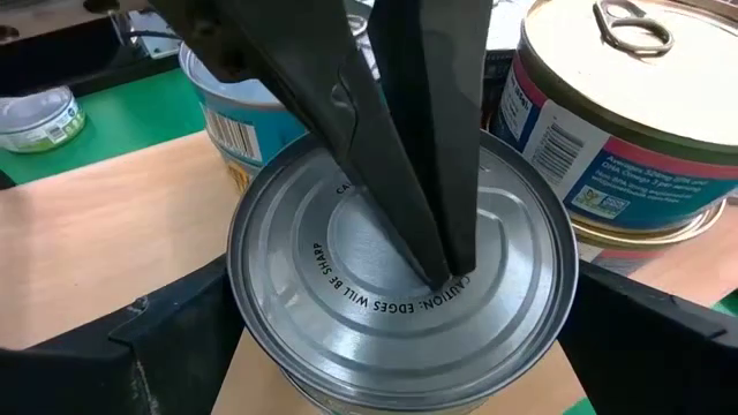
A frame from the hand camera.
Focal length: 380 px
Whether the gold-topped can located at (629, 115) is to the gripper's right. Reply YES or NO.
YES
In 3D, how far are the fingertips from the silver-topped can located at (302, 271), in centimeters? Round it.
Roughly 4cm.
